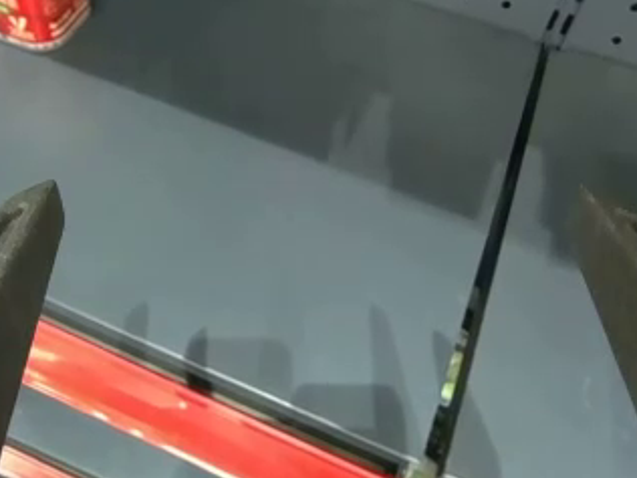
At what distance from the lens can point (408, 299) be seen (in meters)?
0.31

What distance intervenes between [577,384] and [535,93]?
18.5 centimetres

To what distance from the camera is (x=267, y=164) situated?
34.8cm

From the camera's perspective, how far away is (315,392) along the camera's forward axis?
0.28 meters

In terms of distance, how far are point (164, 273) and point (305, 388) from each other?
0.09 m

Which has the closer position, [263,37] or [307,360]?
[307,360]

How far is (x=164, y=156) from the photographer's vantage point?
344 millimetres

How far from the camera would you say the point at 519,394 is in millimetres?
295

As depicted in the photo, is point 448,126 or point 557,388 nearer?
point 557,388

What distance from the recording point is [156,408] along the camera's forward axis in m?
0.28

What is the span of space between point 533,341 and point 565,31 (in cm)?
21.2

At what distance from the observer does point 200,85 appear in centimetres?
37.4

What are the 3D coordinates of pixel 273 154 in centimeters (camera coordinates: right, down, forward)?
(-2.4, -4.5, 35.2)

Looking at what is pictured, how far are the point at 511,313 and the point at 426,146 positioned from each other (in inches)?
4.09

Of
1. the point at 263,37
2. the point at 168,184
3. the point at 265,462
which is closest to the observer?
the point at 265,462

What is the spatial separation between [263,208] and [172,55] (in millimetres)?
121

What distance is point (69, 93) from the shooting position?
359 mm

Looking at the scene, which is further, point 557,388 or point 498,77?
point 498,77

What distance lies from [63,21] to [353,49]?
6.75 inches

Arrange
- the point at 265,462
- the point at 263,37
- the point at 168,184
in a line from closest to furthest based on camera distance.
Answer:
1. the point at 265,462
2. the point at 168,184
3. the point at 263,37

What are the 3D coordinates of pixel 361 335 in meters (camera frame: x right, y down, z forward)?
(0.019, 0.044, 0.301)

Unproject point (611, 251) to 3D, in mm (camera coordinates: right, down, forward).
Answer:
(49, 2, 115)

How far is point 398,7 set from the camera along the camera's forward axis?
43.0cm
